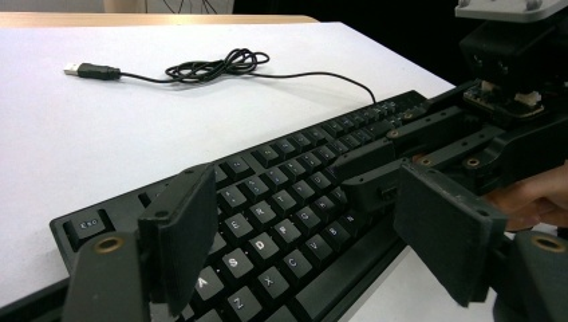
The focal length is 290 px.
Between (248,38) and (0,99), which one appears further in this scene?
(248,38)

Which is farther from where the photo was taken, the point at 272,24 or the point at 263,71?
the point at 272,24

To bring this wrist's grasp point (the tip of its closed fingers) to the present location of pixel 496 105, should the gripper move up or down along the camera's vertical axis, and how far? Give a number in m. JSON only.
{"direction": "up", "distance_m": 0.039}

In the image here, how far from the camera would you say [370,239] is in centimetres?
19.4

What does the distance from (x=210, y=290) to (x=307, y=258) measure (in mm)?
60

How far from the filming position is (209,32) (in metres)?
0.427

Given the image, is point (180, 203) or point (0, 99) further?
point (0, 99)

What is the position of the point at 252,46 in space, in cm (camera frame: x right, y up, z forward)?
(-4.7, 17.0, 42.9)

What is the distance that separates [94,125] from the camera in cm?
23.1

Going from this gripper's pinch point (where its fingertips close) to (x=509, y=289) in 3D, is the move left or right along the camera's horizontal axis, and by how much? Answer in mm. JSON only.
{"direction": "right", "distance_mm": 38}

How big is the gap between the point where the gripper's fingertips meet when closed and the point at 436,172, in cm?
4.5

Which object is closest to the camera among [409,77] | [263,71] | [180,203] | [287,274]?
[180,203]

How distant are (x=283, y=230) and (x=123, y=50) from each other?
290 millimetres

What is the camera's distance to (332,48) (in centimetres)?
51.3

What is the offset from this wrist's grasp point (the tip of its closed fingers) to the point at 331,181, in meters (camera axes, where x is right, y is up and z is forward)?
(0.027, -0.008, 0.111)

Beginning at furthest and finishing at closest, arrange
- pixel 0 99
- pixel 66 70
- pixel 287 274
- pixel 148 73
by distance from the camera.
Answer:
pixel 148 73
pixel 66 70
pixel 0 99
pixel 287 274

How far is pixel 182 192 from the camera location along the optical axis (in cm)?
7.9

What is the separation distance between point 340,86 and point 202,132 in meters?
0.224

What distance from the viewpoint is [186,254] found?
7.5 cm

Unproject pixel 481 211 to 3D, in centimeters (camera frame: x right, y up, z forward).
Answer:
(4.6, -1.2, 6.7)

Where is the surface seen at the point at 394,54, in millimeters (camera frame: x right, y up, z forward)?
(224, 217, 588)

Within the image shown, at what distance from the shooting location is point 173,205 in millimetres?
72

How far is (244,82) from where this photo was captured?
0.345 m

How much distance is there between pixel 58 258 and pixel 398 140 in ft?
0.686

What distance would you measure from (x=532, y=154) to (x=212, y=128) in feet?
0.751

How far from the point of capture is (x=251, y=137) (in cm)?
27.1

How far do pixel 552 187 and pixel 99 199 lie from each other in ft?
0.884
